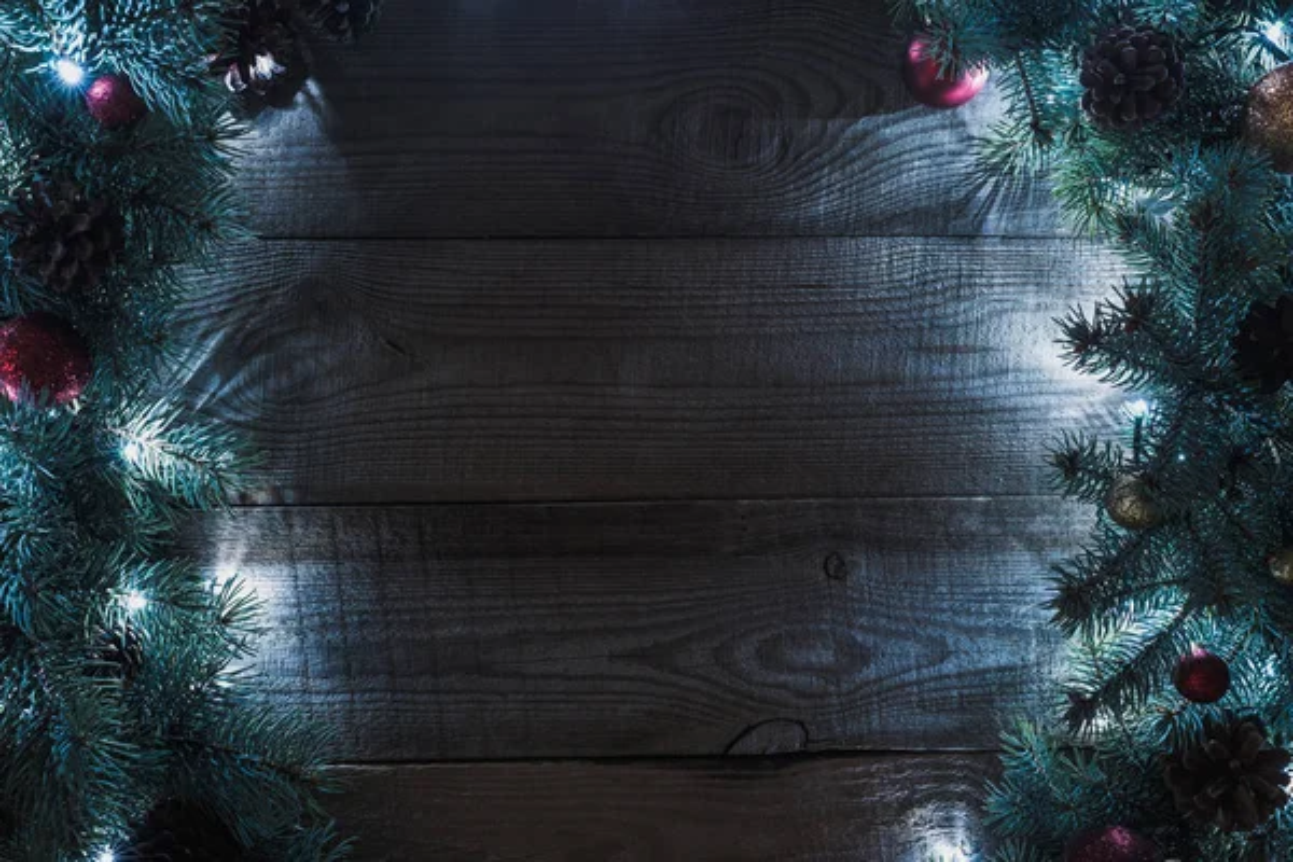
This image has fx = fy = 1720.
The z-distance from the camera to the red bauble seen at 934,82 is 84.8 cm.
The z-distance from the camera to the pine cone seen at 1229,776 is 76.9 cm.
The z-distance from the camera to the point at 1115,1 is 80.0 cm.
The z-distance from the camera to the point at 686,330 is 86.7 cm.
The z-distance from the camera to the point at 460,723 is 85.7 cm.
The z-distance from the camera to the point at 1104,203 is 83.2 cm.
